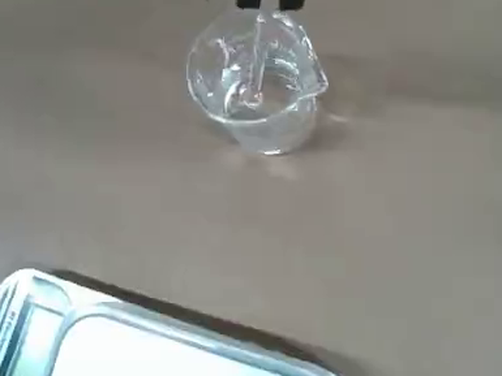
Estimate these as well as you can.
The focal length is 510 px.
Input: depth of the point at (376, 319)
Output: 26.7 cm
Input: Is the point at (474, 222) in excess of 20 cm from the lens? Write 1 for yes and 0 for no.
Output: 1
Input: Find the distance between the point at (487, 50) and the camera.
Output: 27.8 cm
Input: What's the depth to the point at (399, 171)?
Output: 27.7 cm
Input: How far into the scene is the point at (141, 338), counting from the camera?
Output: 25.2 cm
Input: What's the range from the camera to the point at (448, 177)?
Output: 27.2 cm
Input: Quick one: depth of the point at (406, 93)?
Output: 28.2 cm
